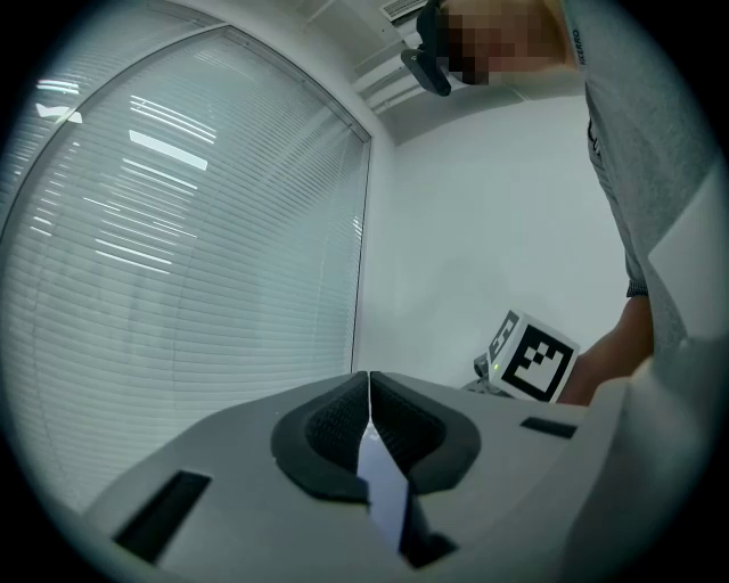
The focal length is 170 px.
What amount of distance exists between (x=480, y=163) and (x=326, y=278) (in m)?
1.061

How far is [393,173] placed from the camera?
1088 millimetres

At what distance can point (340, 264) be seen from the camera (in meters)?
0.660

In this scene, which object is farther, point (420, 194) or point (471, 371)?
point (420, 194)

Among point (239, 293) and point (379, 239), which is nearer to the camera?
point (239, 293)

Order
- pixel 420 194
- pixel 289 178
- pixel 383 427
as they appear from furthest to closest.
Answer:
pixel 420 194 → pixel 289 178 → pixel 383 427

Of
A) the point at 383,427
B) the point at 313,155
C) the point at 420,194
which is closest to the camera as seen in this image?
the point at 383,427

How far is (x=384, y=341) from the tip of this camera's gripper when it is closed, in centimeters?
73.2

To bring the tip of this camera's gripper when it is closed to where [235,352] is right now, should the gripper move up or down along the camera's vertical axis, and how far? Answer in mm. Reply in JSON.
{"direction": "down", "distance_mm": 107}

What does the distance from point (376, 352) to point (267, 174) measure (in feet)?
2.649

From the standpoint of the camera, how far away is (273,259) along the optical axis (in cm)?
46.2

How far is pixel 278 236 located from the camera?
18.75 inches

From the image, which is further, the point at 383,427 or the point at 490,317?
the point at 490,317

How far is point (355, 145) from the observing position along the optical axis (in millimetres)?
822

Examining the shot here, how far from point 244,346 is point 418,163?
138.3 cm

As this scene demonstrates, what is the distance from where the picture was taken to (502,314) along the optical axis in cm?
59.4

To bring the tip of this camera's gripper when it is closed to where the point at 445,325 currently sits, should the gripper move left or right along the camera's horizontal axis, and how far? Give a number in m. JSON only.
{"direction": "right", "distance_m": 0.358}

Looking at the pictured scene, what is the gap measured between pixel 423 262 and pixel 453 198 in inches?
15.94

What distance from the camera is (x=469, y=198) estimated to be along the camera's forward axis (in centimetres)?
76.6

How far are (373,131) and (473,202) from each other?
2.709 ft

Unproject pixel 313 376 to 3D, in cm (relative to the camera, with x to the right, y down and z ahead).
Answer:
(-17.2, 29.3, 52.2)

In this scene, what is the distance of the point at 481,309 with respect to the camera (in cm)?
65.6

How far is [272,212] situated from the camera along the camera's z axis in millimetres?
462

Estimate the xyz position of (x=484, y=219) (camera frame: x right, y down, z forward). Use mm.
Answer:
(579, -338, 707)

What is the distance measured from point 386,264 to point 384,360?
19.05 inches

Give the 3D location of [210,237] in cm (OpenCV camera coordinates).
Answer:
(-37.9, -12.5, 32.6)

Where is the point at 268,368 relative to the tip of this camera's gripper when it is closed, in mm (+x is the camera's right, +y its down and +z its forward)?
(-278, 169, 305)
